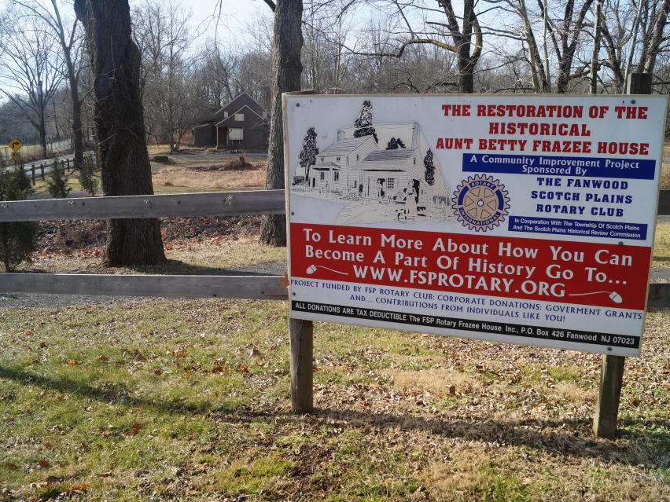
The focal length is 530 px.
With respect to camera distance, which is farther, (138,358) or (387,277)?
(138,358)

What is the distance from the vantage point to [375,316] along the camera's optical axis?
393 cm

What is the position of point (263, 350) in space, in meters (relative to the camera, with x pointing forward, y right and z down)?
(6.03, -0.80, 1.13)

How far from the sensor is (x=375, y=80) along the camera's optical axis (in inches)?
742

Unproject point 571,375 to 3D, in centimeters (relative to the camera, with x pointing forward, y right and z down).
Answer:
(498, 223, 118)

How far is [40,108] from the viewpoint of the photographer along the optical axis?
60.5 metres

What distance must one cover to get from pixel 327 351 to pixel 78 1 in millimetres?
10339

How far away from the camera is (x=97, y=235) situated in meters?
18.5

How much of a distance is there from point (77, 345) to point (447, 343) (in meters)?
4.37

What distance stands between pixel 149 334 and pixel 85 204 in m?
2.38

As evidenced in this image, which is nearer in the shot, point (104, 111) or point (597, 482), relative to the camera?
point (597, 482)

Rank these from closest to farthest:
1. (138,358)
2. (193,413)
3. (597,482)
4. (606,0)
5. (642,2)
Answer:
1. (597,482)
2. (193,413)
3. (138,358)
4. (642,2)
5. (606,0)

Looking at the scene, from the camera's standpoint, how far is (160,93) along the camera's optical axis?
6118cm

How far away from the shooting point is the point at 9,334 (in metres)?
7.02

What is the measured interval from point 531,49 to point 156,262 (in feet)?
30.9

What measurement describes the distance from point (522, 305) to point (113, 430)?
323 cm

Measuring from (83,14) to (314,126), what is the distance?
10248 millimetres

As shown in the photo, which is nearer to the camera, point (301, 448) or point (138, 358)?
point (301, 448)

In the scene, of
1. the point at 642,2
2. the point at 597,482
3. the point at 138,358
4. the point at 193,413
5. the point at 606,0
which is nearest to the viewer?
the point at 597,482

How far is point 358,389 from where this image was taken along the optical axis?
4.85 metres

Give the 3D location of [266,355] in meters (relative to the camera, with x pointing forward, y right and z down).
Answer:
(5.85, -0.75, 1.15)

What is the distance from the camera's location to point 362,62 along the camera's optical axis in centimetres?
1574

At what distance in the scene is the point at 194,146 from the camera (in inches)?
2801
